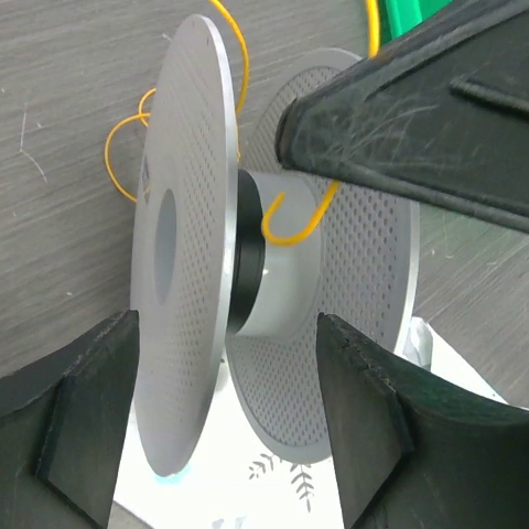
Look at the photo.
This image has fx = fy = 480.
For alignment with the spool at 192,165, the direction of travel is left.
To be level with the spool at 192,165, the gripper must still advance 50 mm.
